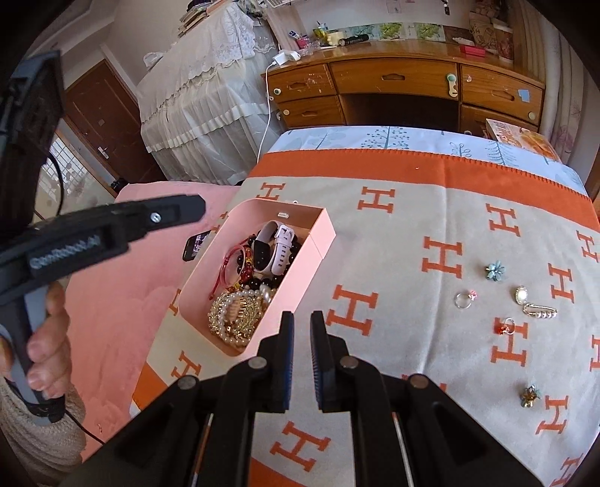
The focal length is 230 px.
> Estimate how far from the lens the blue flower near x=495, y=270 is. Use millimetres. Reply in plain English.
Somewhere near 169 millimetres.
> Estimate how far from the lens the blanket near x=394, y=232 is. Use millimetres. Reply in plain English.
Somewhere near 247 millimetres.
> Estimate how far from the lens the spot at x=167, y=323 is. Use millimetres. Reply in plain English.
Somewhere near 300 millimetres.
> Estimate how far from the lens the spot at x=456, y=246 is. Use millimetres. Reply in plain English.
Somewhere near 209 millimetres.
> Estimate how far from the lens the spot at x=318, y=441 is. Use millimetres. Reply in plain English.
Somewhere near 162 millimetres.
